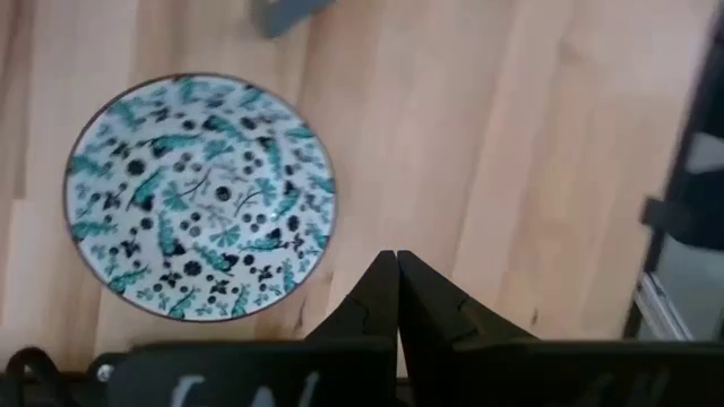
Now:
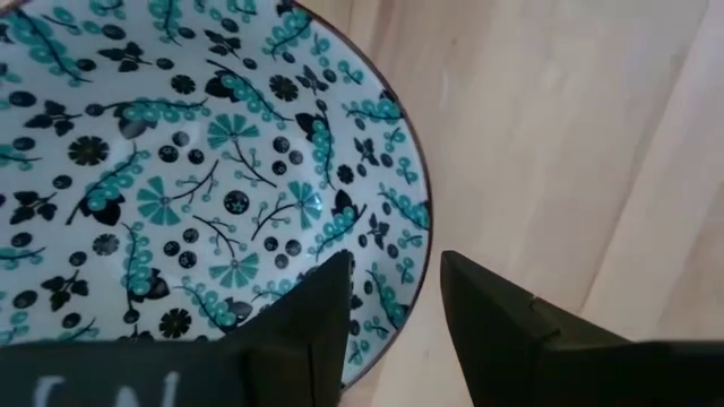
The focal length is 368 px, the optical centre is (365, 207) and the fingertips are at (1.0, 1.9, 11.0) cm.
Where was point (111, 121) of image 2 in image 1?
[148, 149]
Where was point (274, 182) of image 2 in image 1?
[246, 179]
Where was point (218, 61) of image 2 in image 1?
[209, 112]
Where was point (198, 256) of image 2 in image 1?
[201, 228]
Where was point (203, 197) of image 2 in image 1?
[201, 192]
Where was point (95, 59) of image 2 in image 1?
[146, 117]
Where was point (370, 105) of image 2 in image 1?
[296, 130]
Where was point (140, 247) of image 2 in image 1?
[166, 225]
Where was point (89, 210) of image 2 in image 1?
[137, 203]
